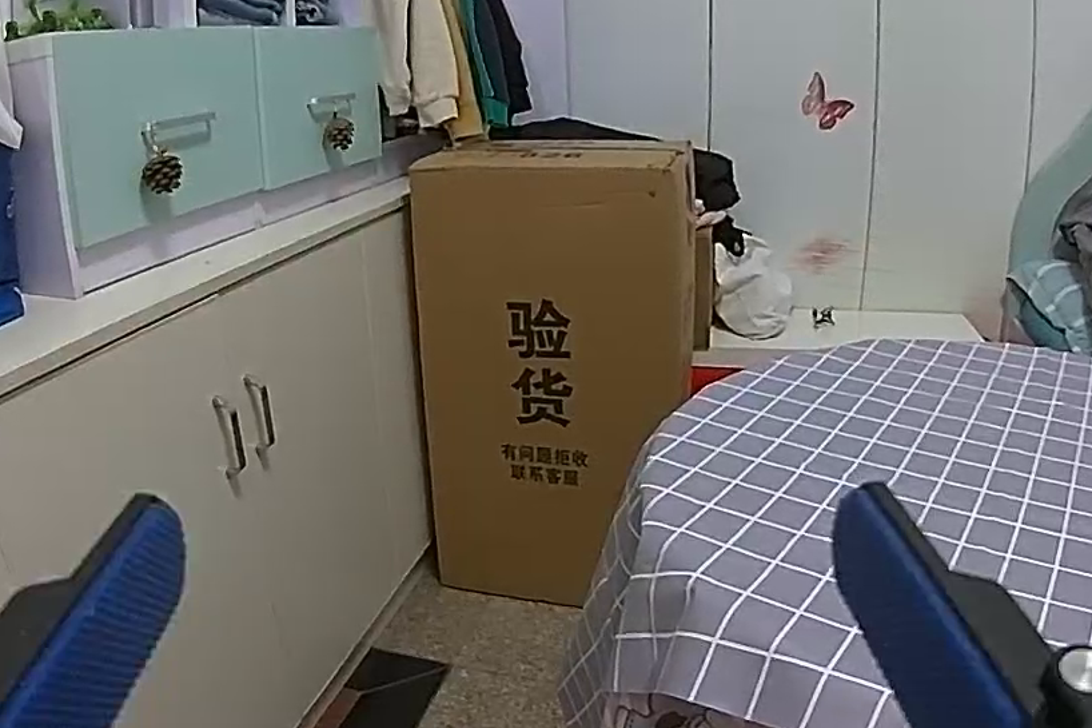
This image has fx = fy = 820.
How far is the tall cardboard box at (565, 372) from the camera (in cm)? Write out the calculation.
True span ≈ 45.7 cm
Edges: (423, 379), (689, 367)
Apparent span = √((689 − 423)² + (379 − 367)²) = 266 px
Depth = focal length × true span / apparent span = 820 × 45.7 / 266 = 140.9 cm
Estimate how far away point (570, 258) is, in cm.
129.6
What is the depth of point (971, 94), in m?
1.666
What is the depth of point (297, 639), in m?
1.075
